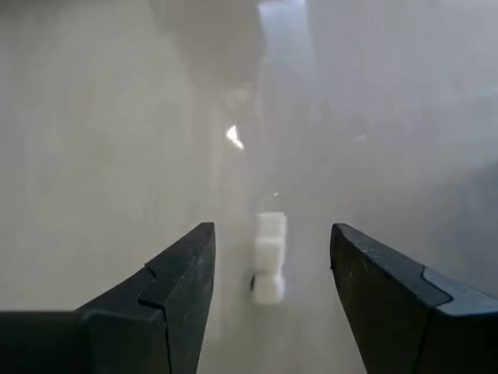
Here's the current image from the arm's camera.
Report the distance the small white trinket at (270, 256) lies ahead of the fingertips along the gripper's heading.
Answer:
about 2.9 centimetres
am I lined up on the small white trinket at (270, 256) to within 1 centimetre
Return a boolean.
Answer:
false
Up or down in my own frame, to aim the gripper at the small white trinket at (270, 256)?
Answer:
down
